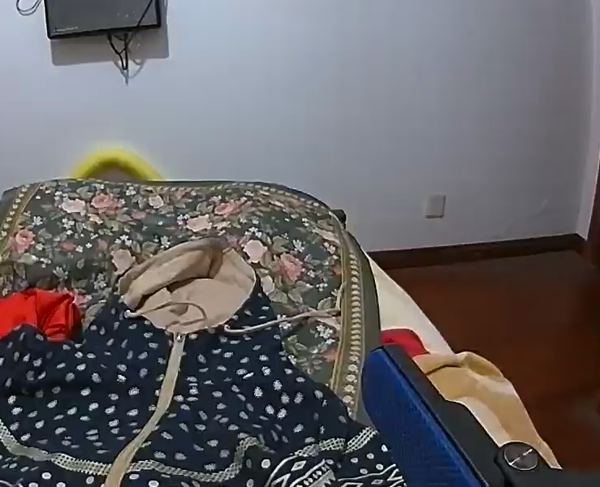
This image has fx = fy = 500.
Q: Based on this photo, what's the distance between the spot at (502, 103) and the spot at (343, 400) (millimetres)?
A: 1728 mm
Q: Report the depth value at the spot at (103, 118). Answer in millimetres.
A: 1640 mm
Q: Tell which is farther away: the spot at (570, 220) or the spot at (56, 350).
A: the spot at (570, 220)
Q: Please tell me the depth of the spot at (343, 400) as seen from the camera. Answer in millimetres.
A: 577 mm
